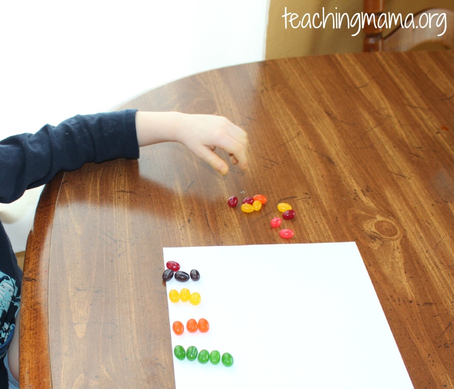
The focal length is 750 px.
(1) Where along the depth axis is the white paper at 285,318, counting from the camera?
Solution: 77.2 centimetres
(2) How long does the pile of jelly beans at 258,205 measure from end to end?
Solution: 8.1 centimetres
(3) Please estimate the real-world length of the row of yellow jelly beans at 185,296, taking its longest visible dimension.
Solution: 3.3 centimetres
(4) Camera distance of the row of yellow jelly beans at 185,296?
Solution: 77.5 centimetres
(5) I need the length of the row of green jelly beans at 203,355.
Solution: 5.9 centimetres
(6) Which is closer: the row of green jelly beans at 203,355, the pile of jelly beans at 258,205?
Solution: the row of green jelly beans
